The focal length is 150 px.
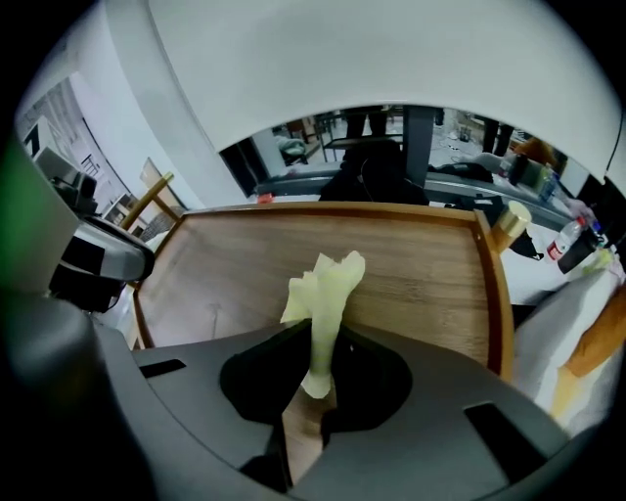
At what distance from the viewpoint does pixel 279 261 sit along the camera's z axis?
15.7 cm

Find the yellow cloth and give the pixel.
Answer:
(323,295)

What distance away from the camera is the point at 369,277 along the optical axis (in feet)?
0.388

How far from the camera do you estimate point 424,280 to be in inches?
3.99

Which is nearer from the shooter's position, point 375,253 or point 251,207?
point 375,253

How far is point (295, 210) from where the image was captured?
0.185 m

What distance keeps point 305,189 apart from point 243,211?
56.2cm

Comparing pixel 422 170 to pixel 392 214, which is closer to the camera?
pixel 392 214

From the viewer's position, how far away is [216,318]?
5.47 inches

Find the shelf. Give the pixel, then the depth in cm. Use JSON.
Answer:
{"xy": [411, 274], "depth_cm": 10.8}

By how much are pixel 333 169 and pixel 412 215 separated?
0.804m

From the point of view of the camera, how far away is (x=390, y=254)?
0.403ft

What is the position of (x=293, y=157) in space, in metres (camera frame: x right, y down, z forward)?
(-0.240, -0.879, 1.268)

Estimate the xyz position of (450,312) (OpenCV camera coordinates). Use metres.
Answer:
(0.095, 0.046, 0.082)

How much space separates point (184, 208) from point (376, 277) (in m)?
1.063

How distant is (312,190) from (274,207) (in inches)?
22.68

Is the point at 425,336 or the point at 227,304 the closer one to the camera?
the point at 425,336

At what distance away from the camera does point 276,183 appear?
846 mm

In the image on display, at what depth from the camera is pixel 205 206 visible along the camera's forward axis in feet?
2.148
